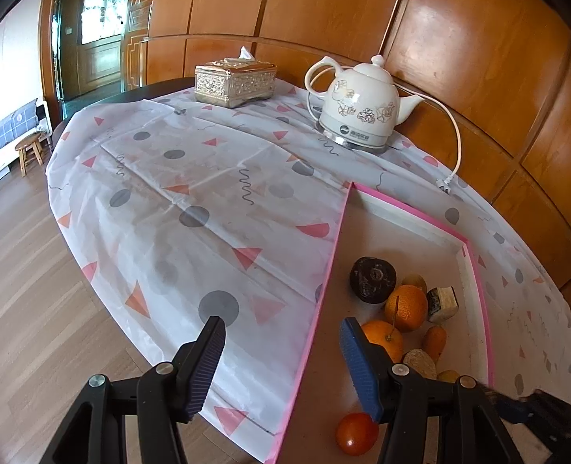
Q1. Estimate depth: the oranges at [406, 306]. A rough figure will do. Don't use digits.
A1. seventeen centimetres

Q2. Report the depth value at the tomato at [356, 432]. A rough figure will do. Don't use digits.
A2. ten centimetres

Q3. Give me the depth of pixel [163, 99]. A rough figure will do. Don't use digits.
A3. forty-eight centimetres

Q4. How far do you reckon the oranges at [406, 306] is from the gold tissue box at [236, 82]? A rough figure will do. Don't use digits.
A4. fifty centimetres

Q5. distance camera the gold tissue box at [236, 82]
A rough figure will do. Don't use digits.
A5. forty-three centimetres

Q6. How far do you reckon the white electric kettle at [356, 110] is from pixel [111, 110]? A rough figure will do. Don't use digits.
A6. fifty centimetres

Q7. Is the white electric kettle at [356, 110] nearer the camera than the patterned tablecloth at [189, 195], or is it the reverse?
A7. the patterned tablecloth

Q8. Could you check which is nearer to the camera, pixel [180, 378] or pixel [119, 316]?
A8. pixel [180, 378]

